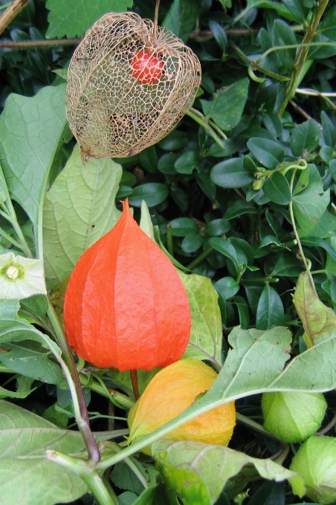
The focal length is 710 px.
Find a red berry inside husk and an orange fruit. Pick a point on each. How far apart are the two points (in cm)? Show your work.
Red berry inside husk: pixel (147, 67), depth ≈ 23.3 cm
Orange fruit: pixel (177, 401), depth ≈ 22.7 cm
Difference in the image plane ≈ 10.9 cm
Depth difference = 23.3 − 22.7 = 0.6 cm
Total distance = √(difference in the image plane² + depth difference²) = √(10.9² + 0.6²) = 10.9 cm
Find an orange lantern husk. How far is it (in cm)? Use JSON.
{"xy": [126, 301], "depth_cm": 22.5}
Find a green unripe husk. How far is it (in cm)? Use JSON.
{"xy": [293, 414], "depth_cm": 23.0}
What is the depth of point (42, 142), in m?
0.260
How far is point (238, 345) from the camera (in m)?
0.233
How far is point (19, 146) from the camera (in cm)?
25.8
